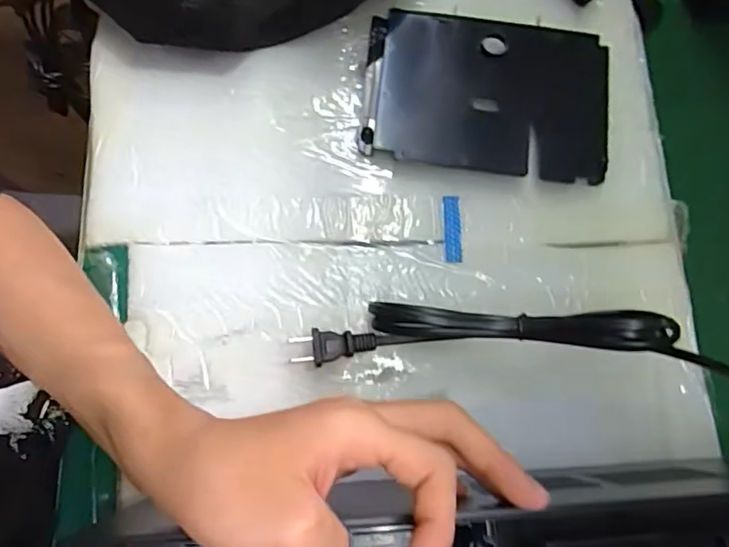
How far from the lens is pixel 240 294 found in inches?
13.91

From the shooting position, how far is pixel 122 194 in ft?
1.199

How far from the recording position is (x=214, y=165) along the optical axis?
1.236 feet

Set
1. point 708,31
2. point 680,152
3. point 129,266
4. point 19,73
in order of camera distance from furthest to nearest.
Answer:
point 19,73
point 680,152
point 708,31
point 129,266

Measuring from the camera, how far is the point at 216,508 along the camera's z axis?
183 mm

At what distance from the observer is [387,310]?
0.330m

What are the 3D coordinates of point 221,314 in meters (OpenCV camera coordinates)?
(-0.098, 0.028, 0.350)

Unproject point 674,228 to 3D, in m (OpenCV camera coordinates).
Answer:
(0.232, -0.033, 0.391)

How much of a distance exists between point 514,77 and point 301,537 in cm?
34.7

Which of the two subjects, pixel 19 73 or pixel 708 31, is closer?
pixel 708 31

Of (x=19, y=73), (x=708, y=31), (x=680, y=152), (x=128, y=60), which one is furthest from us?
(x=19, y=73)

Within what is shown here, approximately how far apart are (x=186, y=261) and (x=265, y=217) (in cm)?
6.2

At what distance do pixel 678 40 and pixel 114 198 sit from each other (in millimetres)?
503

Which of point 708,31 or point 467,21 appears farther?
point 708,31

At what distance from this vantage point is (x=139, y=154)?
377 mm

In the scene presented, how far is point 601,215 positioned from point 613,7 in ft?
0.571

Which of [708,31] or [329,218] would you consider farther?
[708,31]

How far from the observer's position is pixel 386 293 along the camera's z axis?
361 millimetres

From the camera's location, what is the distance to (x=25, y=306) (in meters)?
0.246

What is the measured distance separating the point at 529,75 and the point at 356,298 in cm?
21.2

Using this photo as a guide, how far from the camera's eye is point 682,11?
1.546 ft

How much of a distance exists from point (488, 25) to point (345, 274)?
0.220 meters

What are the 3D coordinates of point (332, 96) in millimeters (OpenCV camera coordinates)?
(-24, -132, 389)
